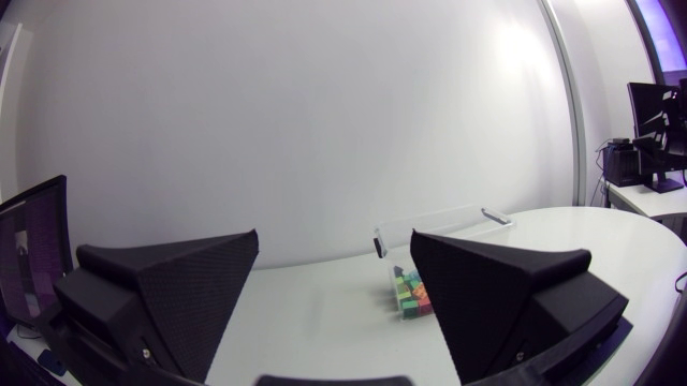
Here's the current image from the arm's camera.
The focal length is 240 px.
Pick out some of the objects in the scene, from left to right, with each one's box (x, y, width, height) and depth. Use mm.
- clear plastic box: [375, 205, 139, 115]; 557 mm
- colorful block: [401, 300, 19, 18]; 419 mm
- colorful block: [418, 297, 15, 18]; 416 mm

